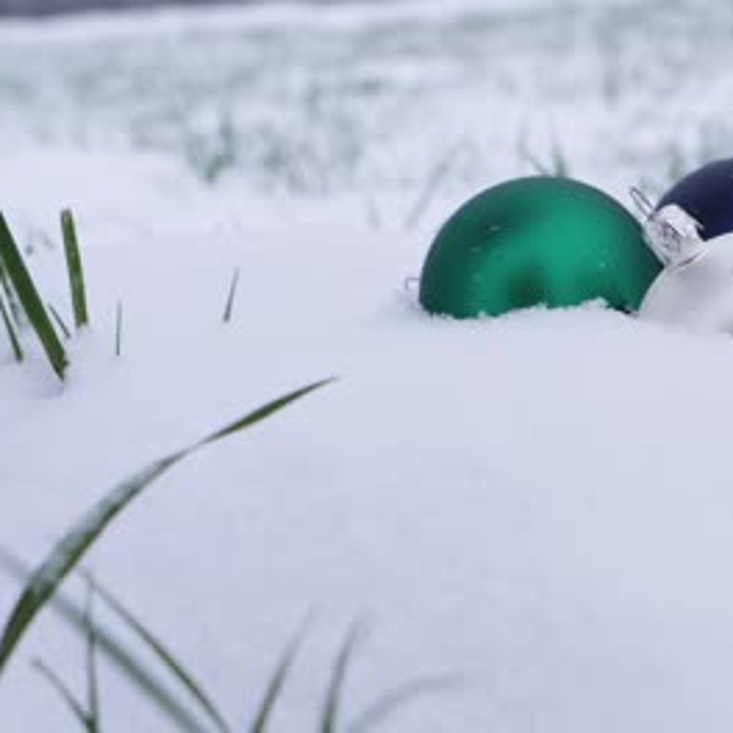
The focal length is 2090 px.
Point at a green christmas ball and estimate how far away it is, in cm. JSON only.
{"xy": [537, 251], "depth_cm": 52.4}
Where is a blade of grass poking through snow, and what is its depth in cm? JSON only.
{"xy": [73, 270], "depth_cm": 54.5}
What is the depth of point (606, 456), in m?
0.445
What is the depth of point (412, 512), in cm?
44.0
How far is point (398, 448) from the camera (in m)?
0.454
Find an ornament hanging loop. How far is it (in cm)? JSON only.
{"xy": [670, 231], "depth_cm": 53.0}
